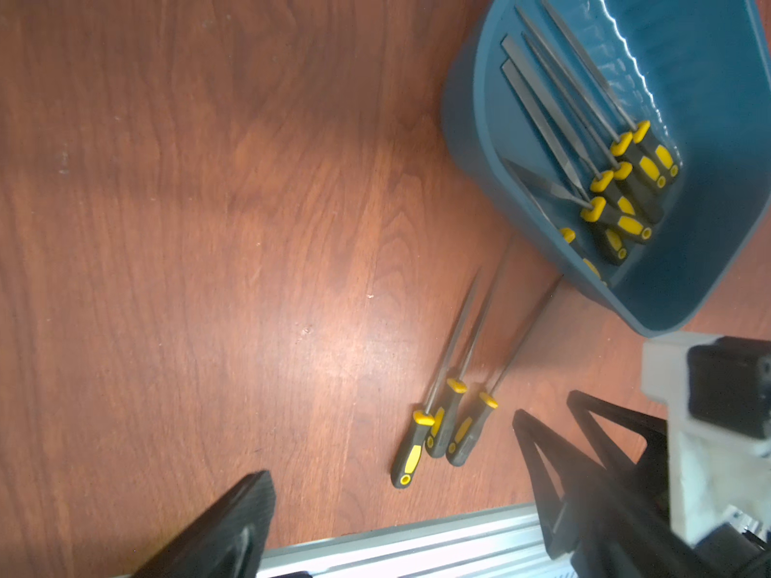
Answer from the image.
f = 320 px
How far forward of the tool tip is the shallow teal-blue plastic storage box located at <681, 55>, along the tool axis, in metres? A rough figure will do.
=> 0.22 metres.
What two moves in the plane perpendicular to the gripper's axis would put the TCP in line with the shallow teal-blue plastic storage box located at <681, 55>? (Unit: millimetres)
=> 182 millimetres right; 126 millimetres up.
